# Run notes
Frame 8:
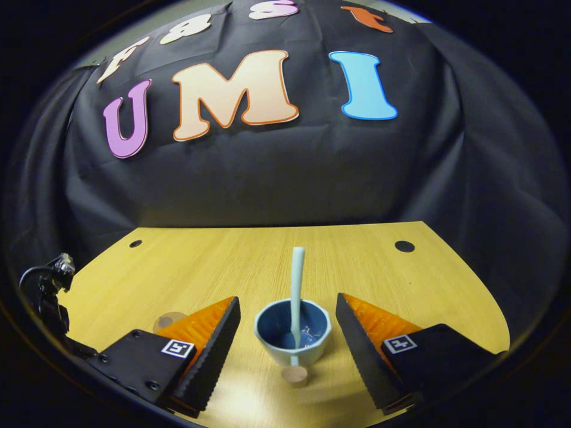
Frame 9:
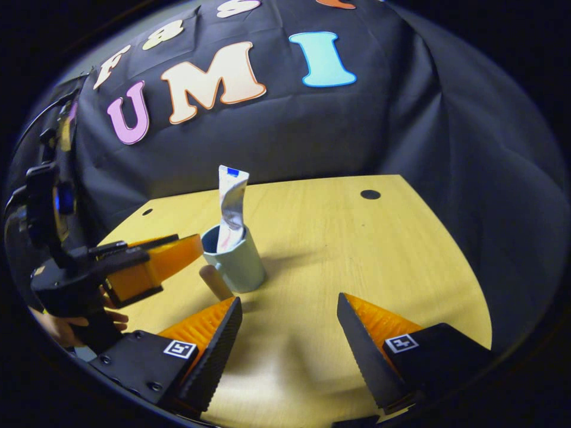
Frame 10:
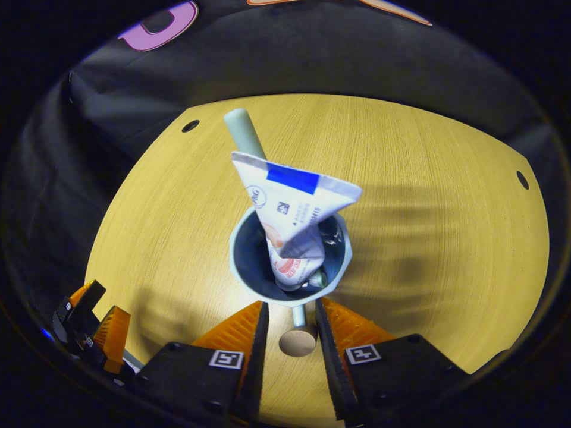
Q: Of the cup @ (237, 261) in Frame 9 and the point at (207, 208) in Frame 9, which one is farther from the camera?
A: the point at (207, 208) in Frame 9
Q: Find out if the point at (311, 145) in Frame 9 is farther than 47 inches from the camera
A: no
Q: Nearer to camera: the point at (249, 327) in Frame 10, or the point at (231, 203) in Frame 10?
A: the point at (249, 327) in Frame 10
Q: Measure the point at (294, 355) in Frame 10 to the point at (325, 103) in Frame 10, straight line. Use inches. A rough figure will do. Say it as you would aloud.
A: nineteen inches
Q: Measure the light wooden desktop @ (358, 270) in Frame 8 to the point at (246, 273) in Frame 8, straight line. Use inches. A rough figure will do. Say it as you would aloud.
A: nine inches
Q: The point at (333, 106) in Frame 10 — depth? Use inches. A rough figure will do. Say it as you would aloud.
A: fourteen inches
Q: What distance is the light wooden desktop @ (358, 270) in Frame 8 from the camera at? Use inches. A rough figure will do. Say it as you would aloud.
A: fourteen inches
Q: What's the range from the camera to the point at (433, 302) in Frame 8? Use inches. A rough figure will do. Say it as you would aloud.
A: nine inches
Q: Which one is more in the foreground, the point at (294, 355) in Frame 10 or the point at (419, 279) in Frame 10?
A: the point at (294, 355) in Frame 10
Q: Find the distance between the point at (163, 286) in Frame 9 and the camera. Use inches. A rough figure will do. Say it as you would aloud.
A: twelve inches
